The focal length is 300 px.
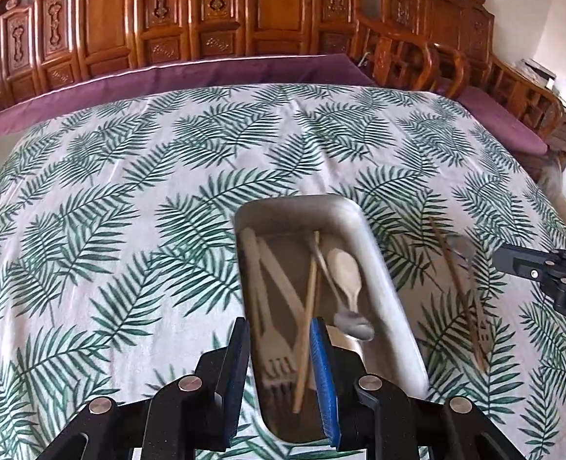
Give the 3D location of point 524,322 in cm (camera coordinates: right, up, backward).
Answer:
(29.7, -10.7, -26.7)

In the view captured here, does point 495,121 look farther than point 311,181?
Yes

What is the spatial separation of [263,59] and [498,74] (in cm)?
121.8

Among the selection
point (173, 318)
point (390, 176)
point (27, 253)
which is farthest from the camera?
point (390, 176)

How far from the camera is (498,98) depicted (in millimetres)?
1159

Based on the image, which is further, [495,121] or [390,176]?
[495,121]

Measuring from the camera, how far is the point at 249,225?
11.49 inches

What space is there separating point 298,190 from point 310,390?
237 millimetres

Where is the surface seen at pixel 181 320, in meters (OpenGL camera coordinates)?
(-0.091, -0.080, -0.250)

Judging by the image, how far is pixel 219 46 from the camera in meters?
1.03

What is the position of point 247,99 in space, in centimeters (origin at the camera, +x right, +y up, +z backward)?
(-6.6, 24.8, -53.2)

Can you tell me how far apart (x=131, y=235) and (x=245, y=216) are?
0.14 meters

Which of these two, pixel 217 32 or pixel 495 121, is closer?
pixel 495 121

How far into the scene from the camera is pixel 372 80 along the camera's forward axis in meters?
0.96

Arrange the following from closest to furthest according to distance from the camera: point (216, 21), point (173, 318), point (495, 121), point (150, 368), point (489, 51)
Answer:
point (150, 368) < point (173, 318) < point (495, 121) < point (216, 21) < point (489, 51)

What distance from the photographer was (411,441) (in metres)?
0.05

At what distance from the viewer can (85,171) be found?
37.7 cm

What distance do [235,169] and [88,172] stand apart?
0.747 ft

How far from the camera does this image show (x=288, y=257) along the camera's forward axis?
0.983ft

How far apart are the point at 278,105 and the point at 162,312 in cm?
42.1

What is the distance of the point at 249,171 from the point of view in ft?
1.28

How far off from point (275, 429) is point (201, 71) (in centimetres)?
104.8

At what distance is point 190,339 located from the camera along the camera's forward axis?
24.0 cm
